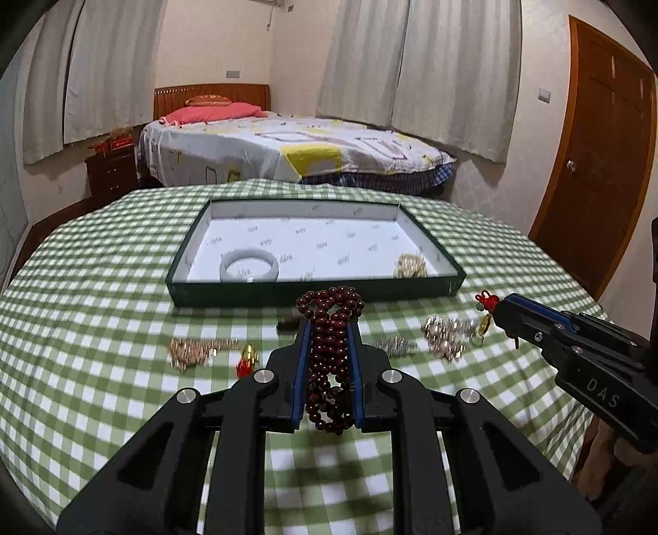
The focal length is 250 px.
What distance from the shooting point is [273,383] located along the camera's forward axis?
74 millimetres

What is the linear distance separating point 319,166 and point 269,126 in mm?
628

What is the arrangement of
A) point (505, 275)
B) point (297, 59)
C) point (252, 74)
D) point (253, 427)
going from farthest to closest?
point (252, 74), point (297, 59), point (505, 275), point (253, 427)

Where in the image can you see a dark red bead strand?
(329, 362)

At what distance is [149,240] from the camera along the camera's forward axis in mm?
310

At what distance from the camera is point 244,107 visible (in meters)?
1.880

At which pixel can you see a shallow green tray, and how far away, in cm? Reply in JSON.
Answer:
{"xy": [274, 294], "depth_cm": 23.1}

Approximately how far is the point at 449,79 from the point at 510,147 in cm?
60.1

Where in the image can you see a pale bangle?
(249,266)

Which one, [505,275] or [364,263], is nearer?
[364,263]

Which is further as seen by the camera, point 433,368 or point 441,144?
point 441,144

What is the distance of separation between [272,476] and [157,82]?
2740mm

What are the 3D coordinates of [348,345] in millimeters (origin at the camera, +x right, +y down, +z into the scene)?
(8, 32, 100)

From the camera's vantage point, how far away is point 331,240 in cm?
35.9

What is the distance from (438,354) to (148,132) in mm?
2290

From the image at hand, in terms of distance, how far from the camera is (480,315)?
266 millimetres

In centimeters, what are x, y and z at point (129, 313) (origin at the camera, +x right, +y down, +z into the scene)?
(-20.8, 5.0, 20.0)

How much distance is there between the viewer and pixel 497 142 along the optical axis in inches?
47.49

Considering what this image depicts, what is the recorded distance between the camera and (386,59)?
1403 mm

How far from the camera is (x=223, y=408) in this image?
66 millimetres
